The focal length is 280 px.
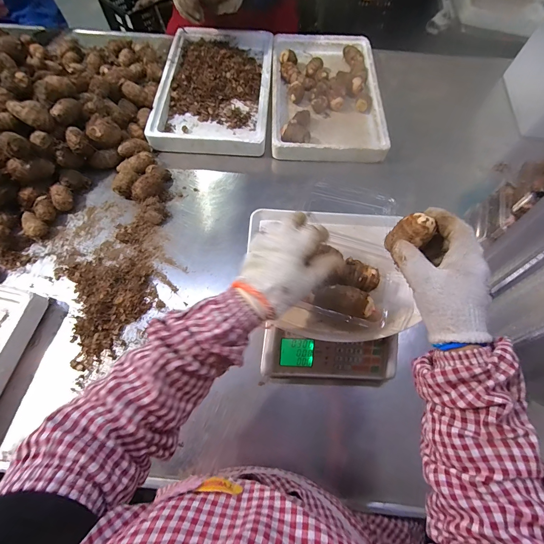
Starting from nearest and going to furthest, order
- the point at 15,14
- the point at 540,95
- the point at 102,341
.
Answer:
the point at 102,341 < the point at 540,95 < the point at 15,14

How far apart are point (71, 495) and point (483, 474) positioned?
345mm

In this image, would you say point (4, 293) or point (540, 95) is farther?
point (540, 95)

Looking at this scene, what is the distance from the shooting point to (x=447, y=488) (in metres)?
0.262

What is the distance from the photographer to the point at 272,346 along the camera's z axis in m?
0.491

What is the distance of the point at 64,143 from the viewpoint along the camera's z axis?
658 mm

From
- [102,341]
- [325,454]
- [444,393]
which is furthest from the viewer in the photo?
[325,454]

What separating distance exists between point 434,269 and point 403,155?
1.920ft

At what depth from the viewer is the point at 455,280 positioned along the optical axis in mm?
289

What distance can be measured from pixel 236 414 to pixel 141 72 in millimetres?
987

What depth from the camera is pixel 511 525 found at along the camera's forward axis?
9.18 inches

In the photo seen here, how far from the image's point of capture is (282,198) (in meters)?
0.713

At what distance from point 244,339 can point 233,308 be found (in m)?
0.040

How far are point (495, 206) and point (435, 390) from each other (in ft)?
2.041

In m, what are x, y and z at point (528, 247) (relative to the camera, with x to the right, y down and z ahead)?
(0.429, -0.040, 0.476)

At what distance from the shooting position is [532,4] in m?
1.049

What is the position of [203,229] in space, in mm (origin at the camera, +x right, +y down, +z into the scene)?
(-160, -99, 664)

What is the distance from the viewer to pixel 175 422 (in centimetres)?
29.7

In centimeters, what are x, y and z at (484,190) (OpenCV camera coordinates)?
(61.9, -23.9, 83.0)

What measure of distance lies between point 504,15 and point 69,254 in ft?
5.433

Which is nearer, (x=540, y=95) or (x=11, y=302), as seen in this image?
(x=11, y=302)

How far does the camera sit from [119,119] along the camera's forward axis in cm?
73.8

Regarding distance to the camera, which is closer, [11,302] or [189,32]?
[11,302]
